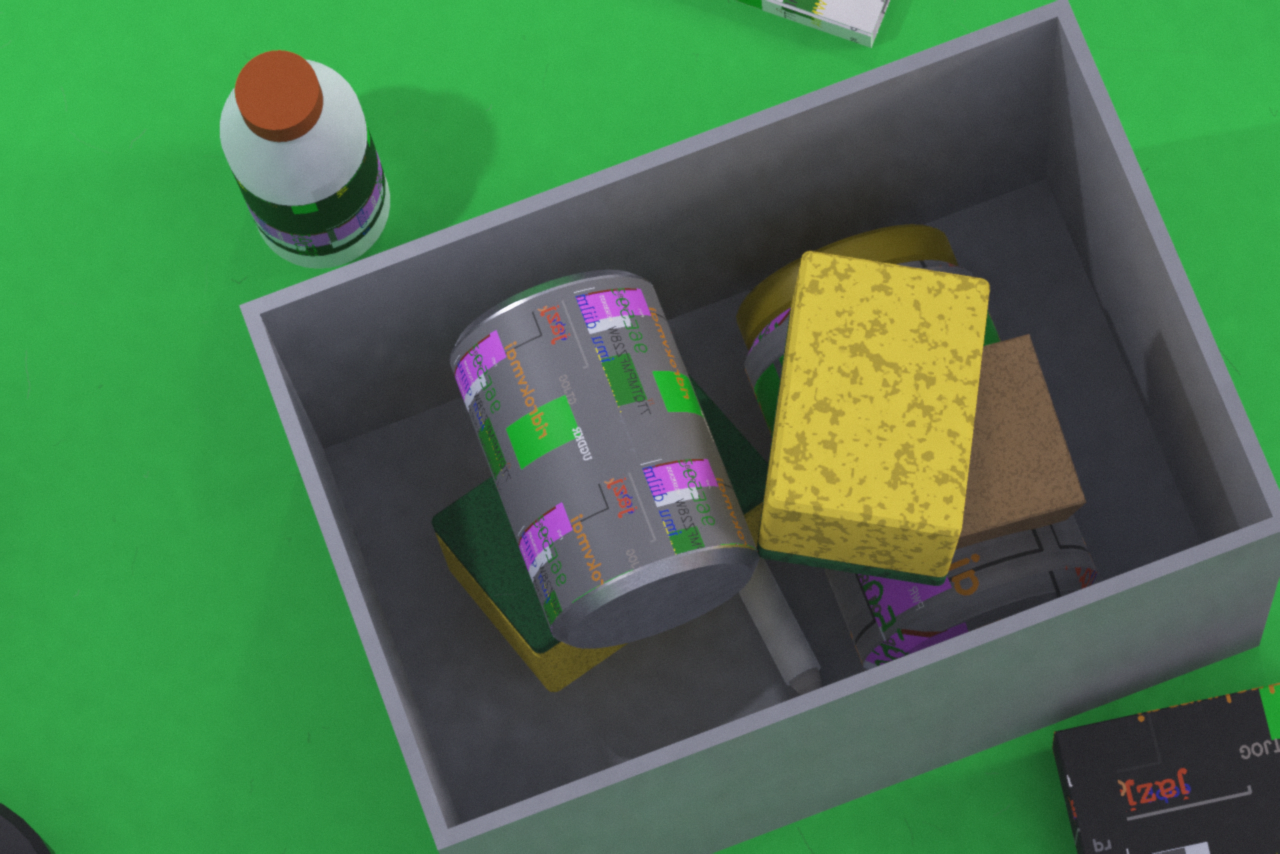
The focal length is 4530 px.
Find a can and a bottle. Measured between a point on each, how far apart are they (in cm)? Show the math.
Can: at (603, 459), depth ≈ 149.1 cm
Bottle: at (304, 160), depth ≈ 162.0 cm
Gap in the image plane ≈ 15.1 cm
Depth gap = 162.0 - 149.1 = 12.9 cm
Total distance = √(gap in the image plane² + depth gap²) = √(15.1² + 12.9²) = 19.9 cm
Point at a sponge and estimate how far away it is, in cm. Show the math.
Location: (874, 419)
Edges: (854, 572), (897, 265)
Apparent size = √((897 - 854)² + (572 - 265)²) = 310 px
Actual size ≈ 10.5 cm
Distance from the camera = focal length × actual size / apparent size = 4530 × 10.5 / 310 = 153.4 cm
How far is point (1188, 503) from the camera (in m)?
1.653
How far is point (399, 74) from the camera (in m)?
1.732
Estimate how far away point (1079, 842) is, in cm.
161.0
